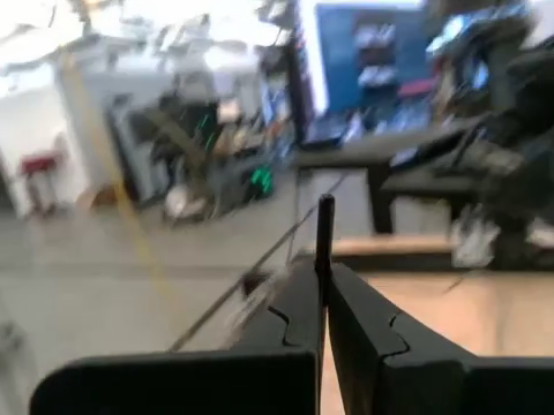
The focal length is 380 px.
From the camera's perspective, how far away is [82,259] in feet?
13.000

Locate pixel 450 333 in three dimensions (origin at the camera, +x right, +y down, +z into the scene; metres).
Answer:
(0.218, 0.159, 0.460)

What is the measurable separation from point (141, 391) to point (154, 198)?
504.9cm

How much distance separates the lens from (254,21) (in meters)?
4.654

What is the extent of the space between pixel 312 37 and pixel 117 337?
2.095 meters

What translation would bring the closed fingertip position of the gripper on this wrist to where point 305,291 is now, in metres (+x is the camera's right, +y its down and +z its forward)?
(-0.007, -0.001, -0.024)

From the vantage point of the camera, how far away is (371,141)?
131.4 cm

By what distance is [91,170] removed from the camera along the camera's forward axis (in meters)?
5.436

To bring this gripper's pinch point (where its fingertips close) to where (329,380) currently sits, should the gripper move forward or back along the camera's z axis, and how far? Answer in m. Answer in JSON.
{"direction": "forward", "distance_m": 0.312}

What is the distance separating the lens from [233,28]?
183.62 inches

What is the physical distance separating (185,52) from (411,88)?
398.1 centimetres

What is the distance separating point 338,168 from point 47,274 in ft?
11.863

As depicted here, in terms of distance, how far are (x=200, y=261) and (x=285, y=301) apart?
3342 millimetres

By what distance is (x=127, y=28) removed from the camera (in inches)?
181.89

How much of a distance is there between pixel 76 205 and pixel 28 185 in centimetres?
69.2

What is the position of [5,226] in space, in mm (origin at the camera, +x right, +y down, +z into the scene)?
(-3928, 276, 5467)

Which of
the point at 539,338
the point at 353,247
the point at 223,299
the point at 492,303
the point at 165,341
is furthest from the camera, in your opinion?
the point at 223,299

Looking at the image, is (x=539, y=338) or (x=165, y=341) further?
(x=165, y=341)

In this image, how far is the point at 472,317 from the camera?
0.481m

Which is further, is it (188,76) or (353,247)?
(188,76)

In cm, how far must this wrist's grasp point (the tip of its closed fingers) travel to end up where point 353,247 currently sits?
66.0

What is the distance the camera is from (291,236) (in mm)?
3519

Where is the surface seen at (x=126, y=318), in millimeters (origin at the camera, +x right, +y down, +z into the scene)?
(-1015, 752, 2534)

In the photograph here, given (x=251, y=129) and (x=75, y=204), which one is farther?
(x=75, y=204)

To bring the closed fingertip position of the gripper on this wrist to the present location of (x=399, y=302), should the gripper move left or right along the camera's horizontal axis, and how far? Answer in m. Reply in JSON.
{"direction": "right", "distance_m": 0.169}

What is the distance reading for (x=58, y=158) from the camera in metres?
5.385

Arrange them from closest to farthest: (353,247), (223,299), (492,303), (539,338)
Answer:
(539,338)
(492,303)
(353,247)
(223,299)
